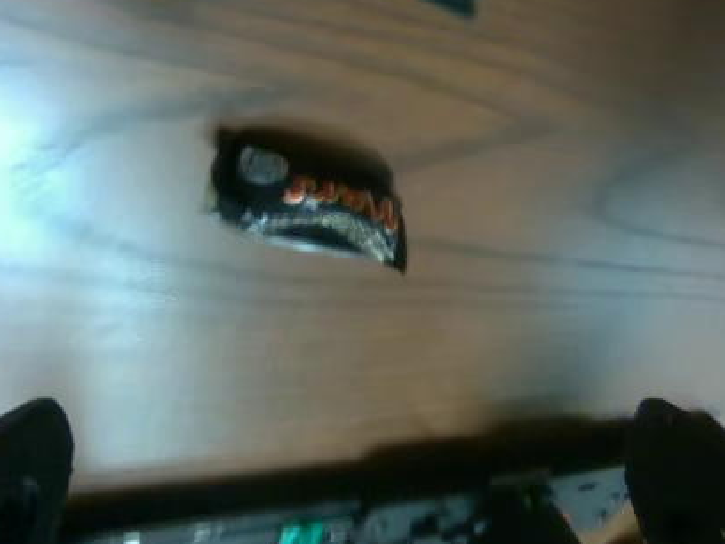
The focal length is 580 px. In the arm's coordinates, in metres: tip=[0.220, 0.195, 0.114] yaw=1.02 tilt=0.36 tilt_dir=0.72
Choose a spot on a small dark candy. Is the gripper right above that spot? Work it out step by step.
Small dark candy: at (304, 189)
Where the gripper would land: (231, 180)
Gap right in the picture ≈ 0.023 m
Gap up in the picture ≈ -0.006 m
Picture right, in the arm's axes = (cos(yaw), sin(yaw)) = (cos(1.02), sin(1.02)) = (0.523, 0.852)
Picture up, in the arm's axes = (-sin(yaw), cos(yaw)) = (-0.852, 0.523)
Move = gap right × picture right + gap up × picture up = 0.023 × (0.523, 0.852) + (-0.006) × (-0.852, 0.523) = (0.017, 0.016) m
Goal = tip + move = (0.220, 0.195) + (0.017, 0.016) = (0.237, 0.211) m
Distance to move = √(0.017² + 0.016²) = 0.023 m
Lined up (within 0.02 m)? 0.023 ≥ 0.02, so no
